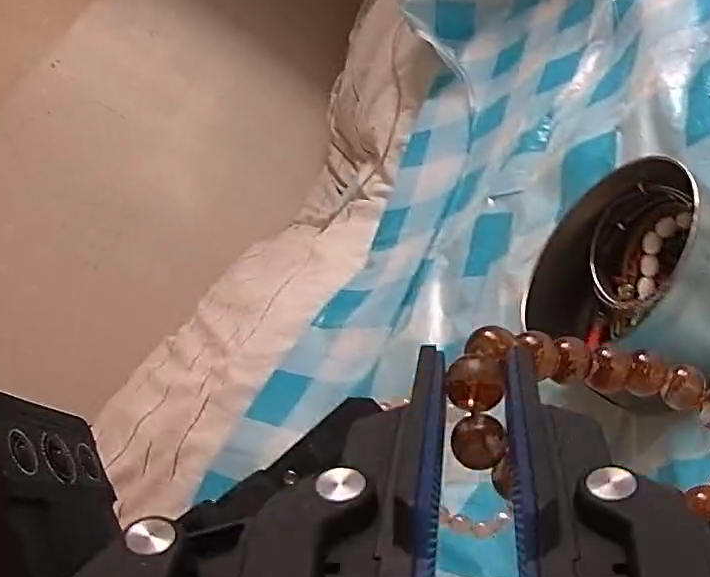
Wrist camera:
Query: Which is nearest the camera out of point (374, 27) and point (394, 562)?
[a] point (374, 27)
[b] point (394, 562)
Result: b
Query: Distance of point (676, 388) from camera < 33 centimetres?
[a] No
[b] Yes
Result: b
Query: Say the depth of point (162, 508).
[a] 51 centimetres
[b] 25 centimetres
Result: a
